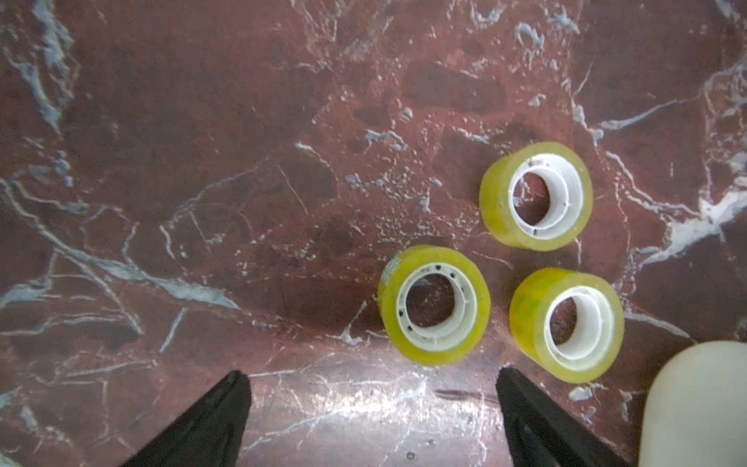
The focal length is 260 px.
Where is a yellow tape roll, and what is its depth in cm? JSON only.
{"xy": [551, 161], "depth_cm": 11.9}
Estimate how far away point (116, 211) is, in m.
0.12
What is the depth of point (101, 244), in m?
0.12
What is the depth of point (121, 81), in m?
0.12
